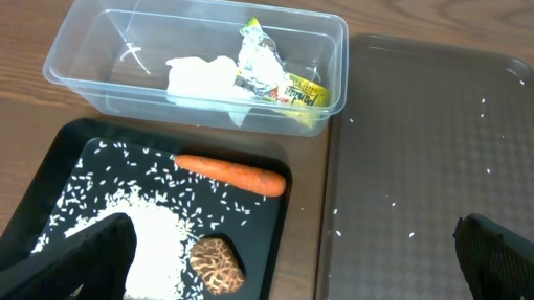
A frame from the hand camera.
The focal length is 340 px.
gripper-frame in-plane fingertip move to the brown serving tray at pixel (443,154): right: 18.9cm, down: 17.3cm
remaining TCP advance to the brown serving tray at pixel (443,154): 30.5cm
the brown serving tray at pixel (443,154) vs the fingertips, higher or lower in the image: higher
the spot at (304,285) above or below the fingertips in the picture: below
